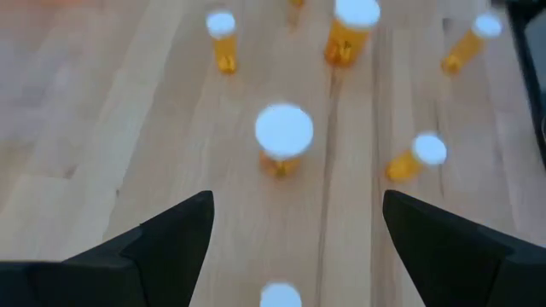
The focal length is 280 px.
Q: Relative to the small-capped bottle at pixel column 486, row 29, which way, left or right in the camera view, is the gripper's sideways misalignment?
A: left
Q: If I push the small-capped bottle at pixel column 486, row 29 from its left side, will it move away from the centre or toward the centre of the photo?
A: away from the centre
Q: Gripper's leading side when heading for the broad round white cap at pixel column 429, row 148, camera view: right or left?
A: right
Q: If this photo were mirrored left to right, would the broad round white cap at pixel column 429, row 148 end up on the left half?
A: yes
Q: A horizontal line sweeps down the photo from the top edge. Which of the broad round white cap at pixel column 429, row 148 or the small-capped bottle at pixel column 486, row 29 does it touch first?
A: the small-capped bottle
